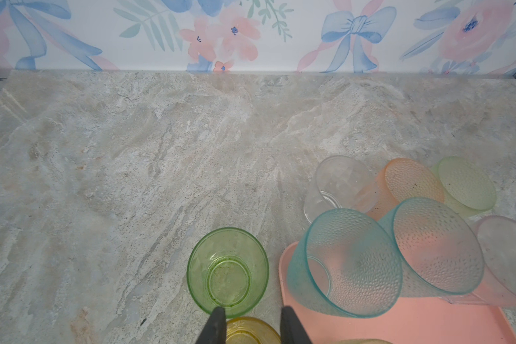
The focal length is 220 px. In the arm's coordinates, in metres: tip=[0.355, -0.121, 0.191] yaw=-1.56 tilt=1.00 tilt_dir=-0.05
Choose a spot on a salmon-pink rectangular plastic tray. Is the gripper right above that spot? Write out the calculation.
Salmon-pink rectangular plastic tray: at (462, 342)
Going straight down, the gripper lands at: (241, 325)
Offset right in the picture ≈ 0.266 m
Offset up in the picture ≈ -0.017 m
Picture right, in the arm's axes = (cos(yaw), sin(yaw)) = (cos(-1.56), sin(-1.56)) = (0.011, -1.000)
Picture up, in the arm's axes = (-sin(yaw), cos(yaw)) = (1.000, 0.011)
Move = offset right · picture right + offset up · picture up = 0.266 · (0.011, -1.000) + (-0.017) · (1.000, 0.011) = (-0.014, -0.266) m
Target = tip + move = (0.355, -0.121) + (-0.014, -0.266) = (0.341, -0.387) m
Distance to move = √((-0.014)² + (-0.266)²) = 0.266 m
Lined up (within 0.02 m)? 0.266 ≥ 0.02, so no
